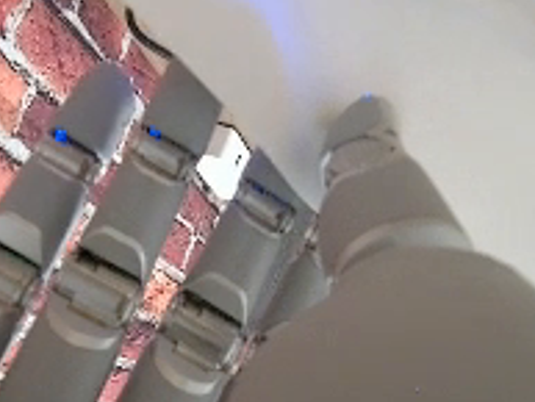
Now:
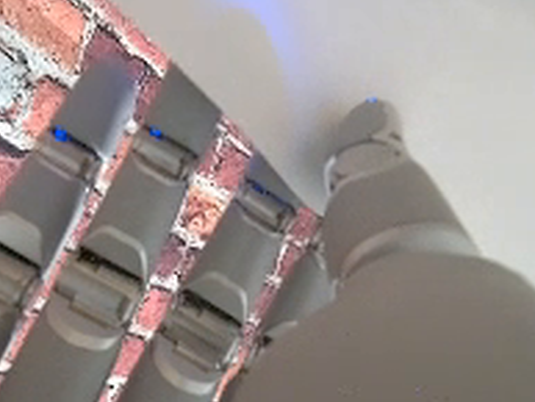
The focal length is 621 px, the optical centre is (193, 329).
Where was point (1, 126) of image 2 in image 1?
out of view
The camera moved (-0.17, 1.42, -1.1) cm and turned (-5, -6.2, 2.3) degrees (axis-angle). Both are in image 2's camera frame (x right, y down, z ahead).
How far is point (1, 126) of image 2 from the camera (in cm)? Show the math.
In image 1: out of view, so can't triangulate
Depth by eye: about 56.8 cm
